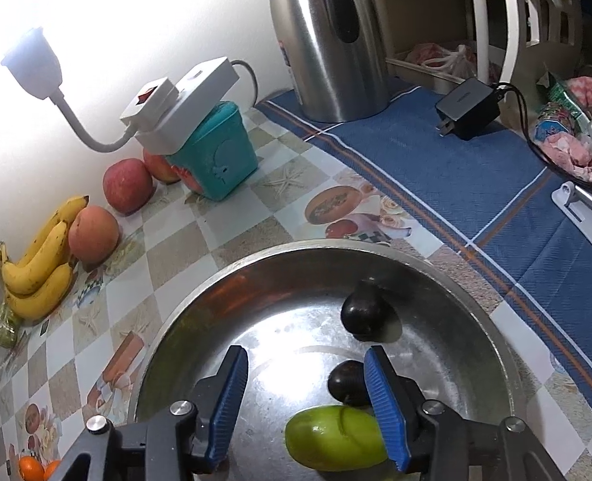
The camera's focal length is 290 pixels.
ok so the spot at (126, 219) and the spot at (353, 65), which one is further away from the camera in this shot spot at (126, 219)
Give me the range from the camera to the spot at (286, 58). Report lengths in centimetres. 31.3
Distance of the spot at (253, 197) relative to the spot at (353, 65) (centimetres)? 19.9
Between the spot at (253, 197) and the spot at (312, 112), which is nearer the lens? spot at (253, 197)
